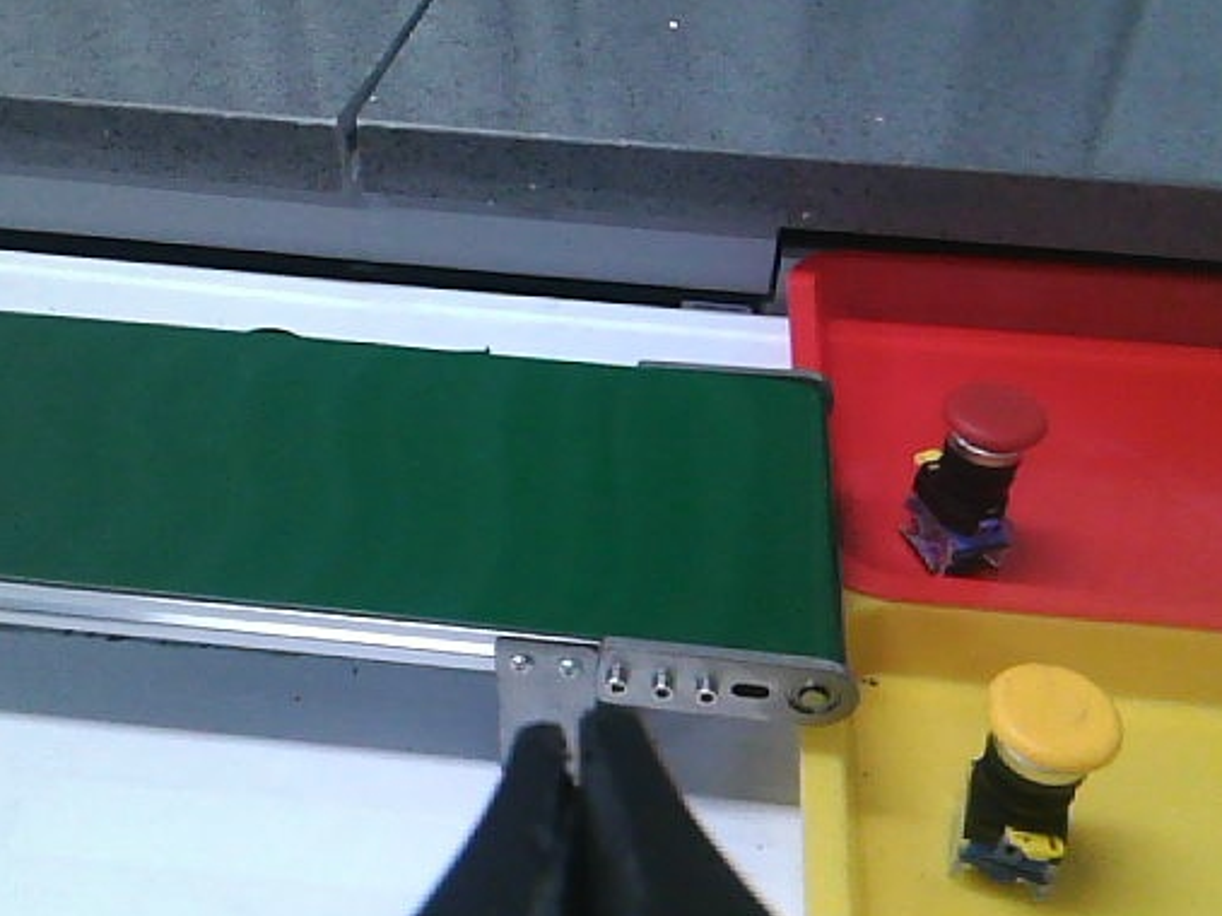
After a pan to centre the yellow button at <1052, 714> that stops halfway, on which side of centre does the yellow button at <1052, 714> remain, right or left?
right
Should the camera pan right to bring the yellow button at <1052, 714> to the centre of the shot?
yes
